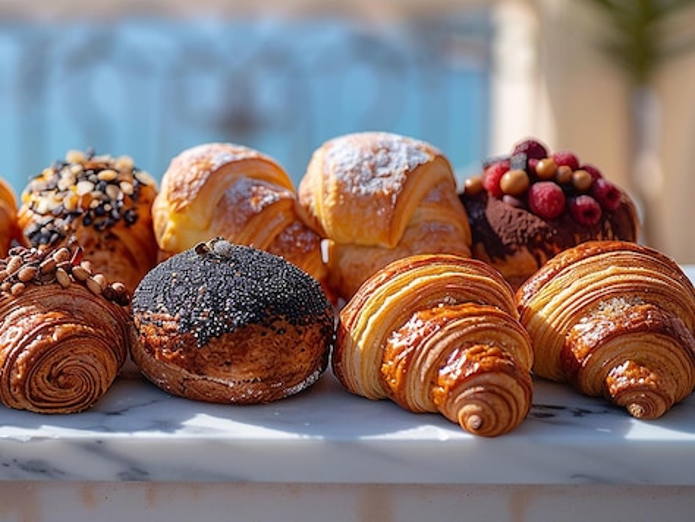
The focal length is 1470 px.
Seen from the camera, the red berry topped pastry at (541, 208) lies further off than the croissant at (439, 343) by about 0.134 metres.
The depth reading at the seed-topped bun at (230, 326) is 0.686 metres.
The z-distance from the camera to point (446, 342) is 0.674 metres.
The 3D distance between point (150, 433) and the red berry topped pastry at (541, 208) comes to 0.272 metres.
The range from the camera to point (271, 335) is 0.689 metres.
